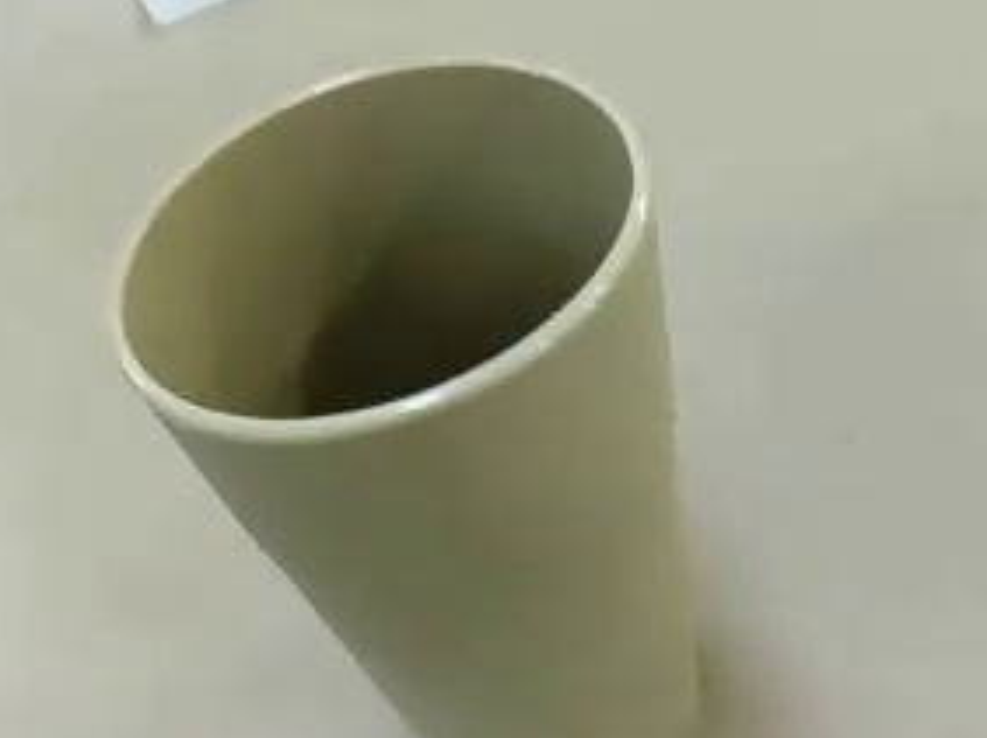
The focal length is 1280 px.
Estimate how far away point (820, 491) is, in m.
0.337
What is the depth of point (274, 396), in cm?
23.4
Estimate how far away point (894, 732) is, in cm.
28.9
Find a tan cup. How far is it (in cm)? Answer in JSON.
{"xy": [390, 316], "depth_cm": 24.7}
